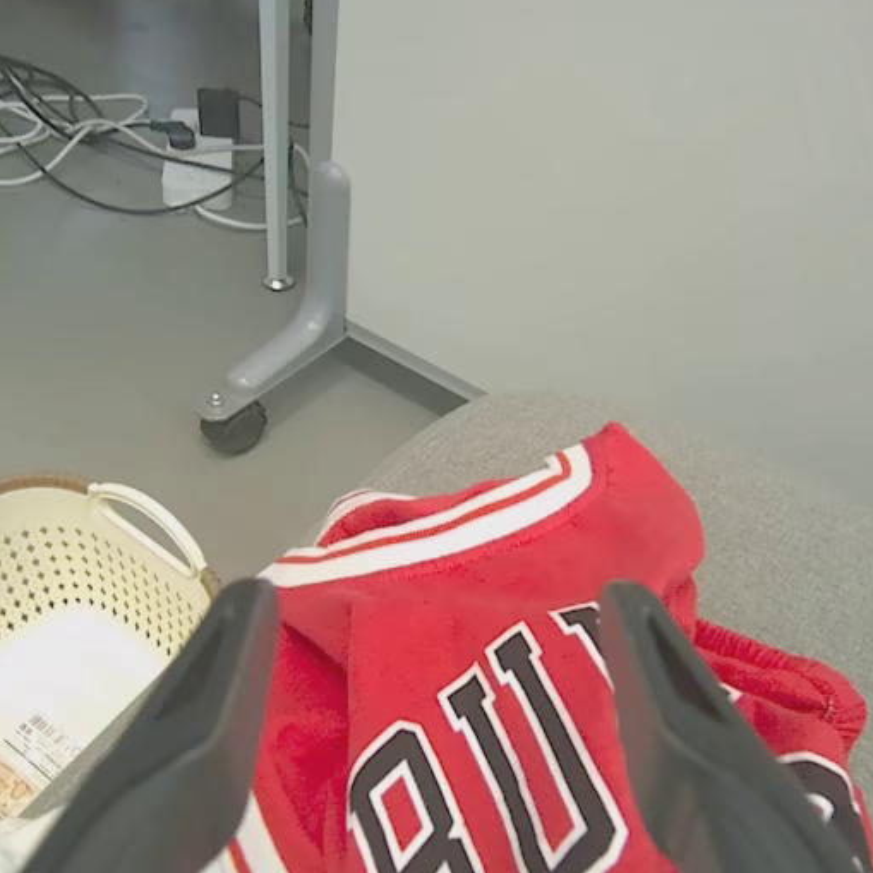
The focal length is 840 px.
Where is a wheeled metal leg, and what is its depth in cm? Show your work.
Position in the image: (232, 419)
Edges: (232, 454), (347, 218)
Span in the image = sqrt((347 - 232)^2 + (454 - 218)^2) = 263 px
Physical span ≈ 27.9 cm
Distance from the camera = focal length * physical span / span in the image = 840 * 27.9 / 263 = 89.1 cm
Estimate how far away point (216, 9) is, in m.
1.608
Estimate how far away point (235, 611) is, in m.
0.098
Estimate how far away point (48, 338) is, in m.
0.976
